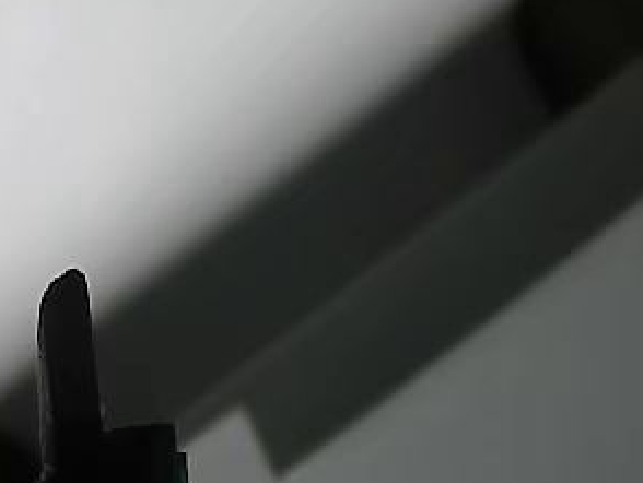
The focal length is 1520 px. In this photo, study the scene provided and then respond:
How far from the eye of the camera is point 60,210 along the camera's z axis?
0.31m

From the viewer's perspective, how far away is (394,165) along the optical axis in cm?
33.4

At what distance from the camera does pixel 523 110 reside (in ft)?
1.11

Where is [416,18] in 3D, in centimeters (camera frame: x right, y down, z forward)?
(2.0, -4.7, 31.7)

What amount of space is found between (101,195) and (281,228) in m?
0.04

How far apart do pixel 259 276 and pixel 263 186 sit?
0.02 m

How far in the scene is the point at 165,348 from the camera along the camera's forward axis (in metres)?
0.33

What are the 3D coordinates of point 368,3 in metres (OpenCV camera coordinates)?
(0.010, -0.049, 0.311)

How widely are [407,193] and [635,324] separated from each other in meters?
0.06

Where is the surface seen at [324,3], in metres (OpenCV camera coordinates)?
(0.001, -0.049, 0.308)

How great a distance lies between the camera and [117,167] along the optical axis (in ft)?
1.02

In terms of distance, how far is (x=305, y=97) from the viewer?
31.8cm

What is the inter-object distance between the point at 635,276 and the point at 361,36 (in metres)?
0.08

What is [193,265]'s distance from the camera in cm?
33.1

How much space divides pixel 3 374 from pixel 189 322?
0.143 ft

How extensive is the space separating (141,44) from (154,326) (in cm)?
6.7

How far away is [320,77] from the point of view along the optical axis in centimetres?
31.6

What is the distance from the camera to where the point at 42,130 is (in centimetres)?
30.2
